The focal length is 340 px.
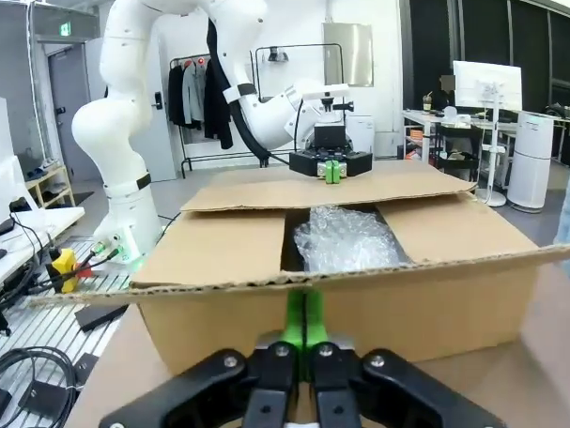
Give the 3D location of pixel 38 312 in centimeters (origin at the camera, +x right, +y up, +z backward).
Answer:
(-55.5, -21.7, -58.3)

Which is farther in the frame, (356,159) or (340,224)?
(356,159)

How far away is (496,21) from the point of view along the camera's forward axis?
3.40 metres

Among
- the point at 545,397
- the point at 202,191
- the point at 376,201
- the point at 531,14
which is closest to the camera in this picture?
the point at 545,397

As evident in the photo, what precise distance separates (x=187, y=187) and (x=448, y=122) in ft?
9.19

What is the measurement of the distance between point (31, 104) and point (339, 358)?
383.3 centimetres

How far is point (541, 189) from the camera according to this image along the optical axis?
7.704 feet

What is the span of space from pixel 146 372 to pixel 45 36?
170.47 inches

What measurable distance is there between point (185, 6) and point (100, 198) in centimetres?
370.6

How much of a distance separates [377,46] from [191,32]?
2.32 meters

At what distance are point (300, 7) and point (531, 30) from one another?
3.38 m

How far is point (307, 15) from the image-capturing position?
11.882 ft

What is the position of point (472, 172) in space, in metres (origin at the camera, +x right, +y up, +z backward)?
(1.689, 0.383, -2.675)

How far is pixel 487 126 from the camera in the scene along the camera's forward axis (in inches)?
99.58

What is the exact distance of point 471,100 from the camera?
2.49m

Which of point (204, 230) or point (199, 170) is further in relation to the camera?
point (199, 170)

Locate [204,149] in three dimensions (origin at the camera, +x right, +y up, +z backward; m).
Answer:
(-1.038, 0.829, -4.174)

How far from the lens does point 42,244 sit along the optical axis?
772mm

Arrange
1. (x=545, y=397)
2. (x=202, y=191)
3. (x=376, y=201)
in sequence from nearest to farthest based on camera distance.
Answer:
(x=545, y=397)
(x=376, y=201)
(x=202, y=191)

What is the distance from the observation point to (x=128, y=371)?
0.28 metres

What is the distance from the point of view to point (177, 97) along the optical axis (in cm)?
357.5

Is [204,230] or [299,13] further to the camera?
[299,13]

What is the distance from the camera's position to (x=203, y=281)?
25.1 cm
